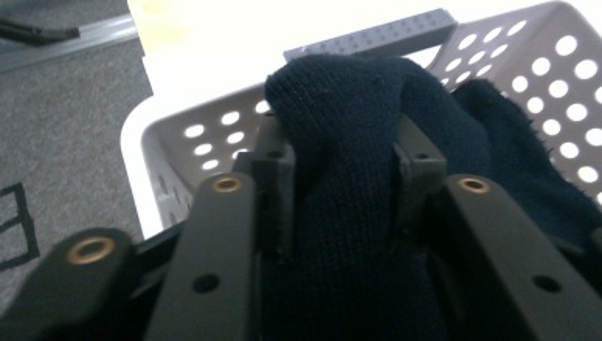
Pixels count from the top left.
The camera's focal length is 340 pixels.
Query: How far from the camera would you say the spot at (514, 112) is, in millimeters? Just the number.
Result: 172
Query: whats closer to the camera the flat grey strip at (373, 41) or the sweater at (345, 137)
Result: sweater
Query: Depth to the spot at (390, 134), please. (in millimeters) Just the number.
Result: 91
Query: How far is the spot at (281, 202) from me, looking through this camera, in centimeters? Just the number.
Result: 8.3
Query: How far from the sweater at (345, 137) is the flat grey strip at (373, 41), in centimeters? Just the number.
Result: 7.0
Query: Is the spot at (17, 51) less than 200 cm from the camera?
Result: yes
